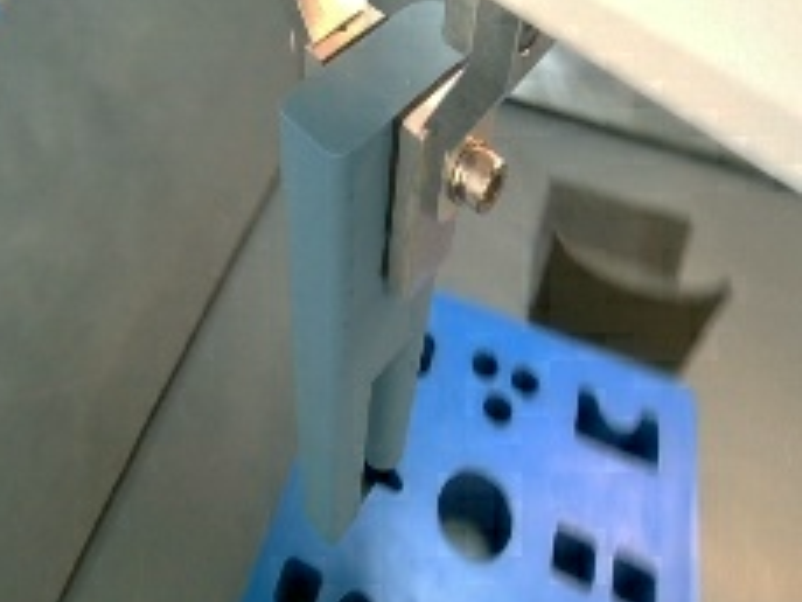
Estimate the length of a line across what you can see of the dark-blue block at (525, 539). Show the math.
True size ≈ 23.9 cm
Opposite edges: (271, 539), (695, 539)
Apparent size = 695 − 271 = 424 px
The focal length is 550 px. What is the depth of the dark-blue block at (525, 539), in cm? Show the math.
Depth = focal length × true size ÷ apparent size = 550 × 23.9 ÷ 424 = 31.0 cm
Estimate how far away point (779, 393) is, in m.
0.42
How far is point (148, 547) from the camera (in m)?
0.35
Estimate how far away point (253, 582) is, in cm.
29.4
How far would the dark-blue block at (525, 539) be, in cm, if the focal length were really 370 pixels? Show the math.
Depth = focal length × true size ÷ apparent size = 370 × 23.9 ÷ 424 = 20.9 cm
